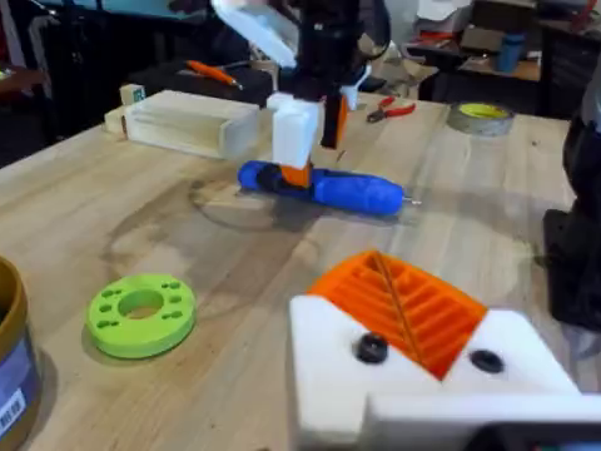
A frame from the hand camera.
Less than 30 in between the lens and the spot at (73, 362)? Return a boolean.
True
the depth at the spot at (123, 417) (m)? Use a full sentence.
Seen from the camera, the spot at (123, 417) lies at a depth of 0.308 m.
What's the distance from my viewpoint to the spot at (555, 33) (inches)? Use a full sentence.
From the lens, the spot at (555, 33) is about 57.6 in away.
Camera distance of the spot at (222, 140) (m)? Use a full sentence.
The distance from the camera to the spot at (222, 140) is 0.661 m.
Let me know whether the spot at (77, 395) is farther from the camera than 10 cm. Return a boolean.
True
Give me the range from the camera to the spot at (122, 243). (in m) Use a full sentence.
The depth of the spot at (122, 243) is 0.482 m.
